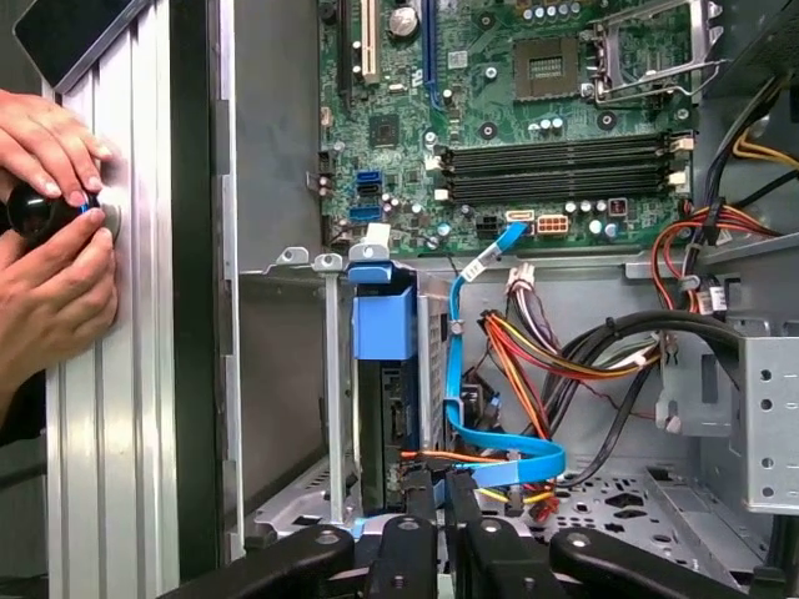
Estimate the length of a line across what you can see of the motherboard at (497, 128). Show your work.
Real span ≈ 24.7 cm
Endpoints: (321, 128), (692, 128)
Span in pixels = 692 - 321 = 371 px
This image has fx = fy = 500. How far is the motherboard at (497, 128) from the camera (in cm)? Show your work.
Depth = focal length · real span / span in pixels = 500 · 24.7 / 371 = 33.3 cm
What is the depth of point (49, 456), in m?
0.442
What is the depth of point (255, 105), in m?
0.279
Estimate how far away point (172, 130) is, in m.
0.209
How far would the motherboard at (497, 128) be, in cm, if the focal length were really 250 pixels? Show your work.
Depth = focal length · real span / span in pixels = 250 · 24.7 / 371 = 16.6 cm
